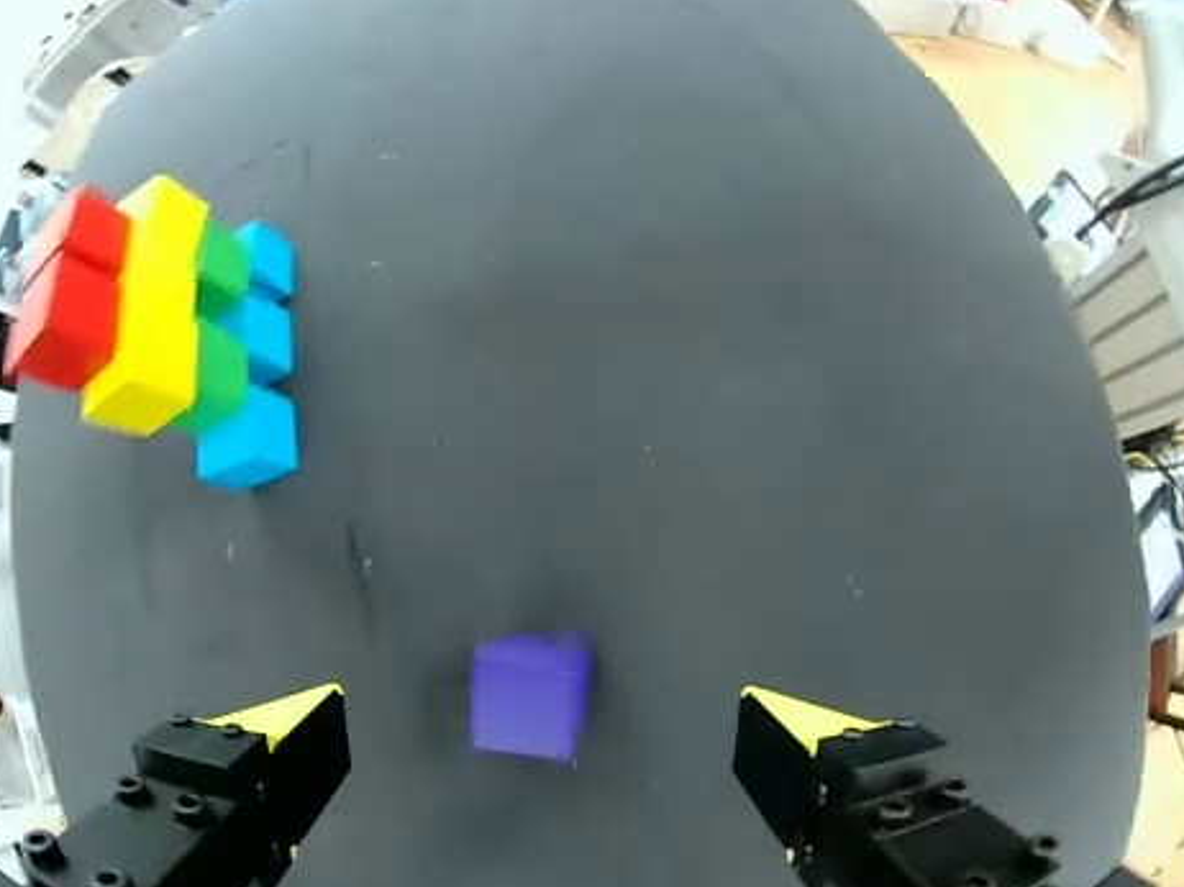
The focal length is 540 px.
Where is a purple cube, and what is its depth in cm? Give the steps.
Position in the image: (529, 680)
Endpoints: (472, 697), (588, 697)
Size in the image = 588 − 472 = 116 px
Actual size ≈ 3.3 cm
Depth = focal length × actual size ÷ size in the image = 540 × 3.3 ÷ 116 = 15.4 cm
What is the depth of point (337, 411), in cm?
20.5
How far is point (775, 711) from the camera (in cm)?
8.8
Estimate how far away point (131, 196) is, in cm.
14.0
